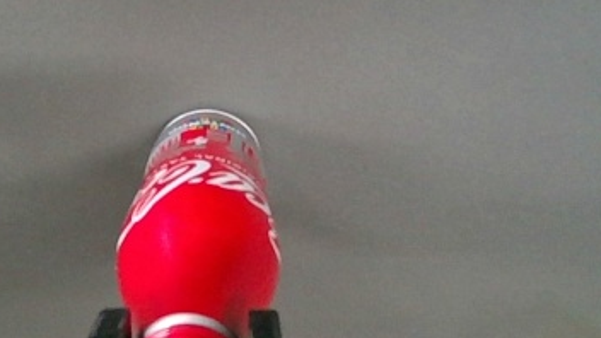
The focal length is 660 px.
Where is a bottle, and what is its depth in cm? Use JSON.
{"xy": [200, 260], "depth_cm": 17.0}
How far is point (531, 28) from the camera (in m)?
0.300
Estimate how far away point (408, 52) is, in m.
0.300
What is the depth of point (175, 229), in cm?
18.2
